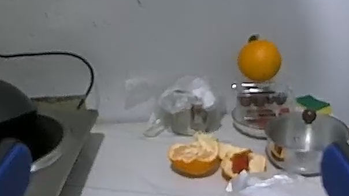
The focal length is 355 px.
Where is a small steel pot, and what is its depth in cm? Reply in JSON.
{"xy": [303, 141], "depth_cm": 59.9}
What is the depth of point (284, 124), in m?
0.656
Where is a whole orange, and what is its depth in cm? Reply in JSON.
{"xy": [258, 60], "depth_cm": 71.7}
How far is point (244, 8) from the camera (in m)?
0.847
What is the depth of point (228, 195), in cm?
44.2
